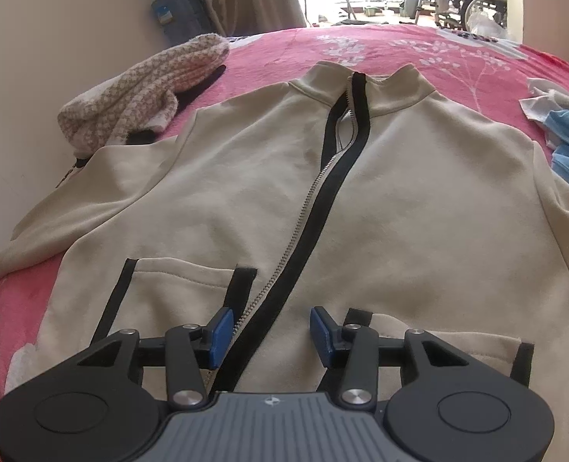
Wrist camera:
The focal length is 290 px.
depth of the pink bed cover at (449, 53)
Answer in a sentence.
Looking through the camera, the pink bed cover at (449, 53) is about 35.7cm away.
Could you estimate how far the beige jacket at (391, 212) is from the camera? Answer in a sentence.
The range from the camera to the beige jacket at (391, 212) is 18.4cm.
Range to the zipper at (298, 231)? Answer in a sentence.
The estimated depth of the zipper at (298, 231) from the camera is 19.8cm.
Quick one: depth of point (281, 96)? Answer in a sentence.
From the lens, point (281, 96) is about 31.5cm away.
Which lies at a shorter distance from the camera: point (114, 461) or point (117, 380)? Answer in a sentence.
Comparing how far point (114, 461) and point (117, 380) are from the camera, the nearer is point (114, 461).
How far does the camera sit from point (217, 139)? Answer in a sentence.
In camera coordinates, point (217, 139) has a depth of 30.6cm.
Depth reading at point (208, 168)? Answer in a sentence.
Point (208, 168) appears at a camera distance of 27.3cm.
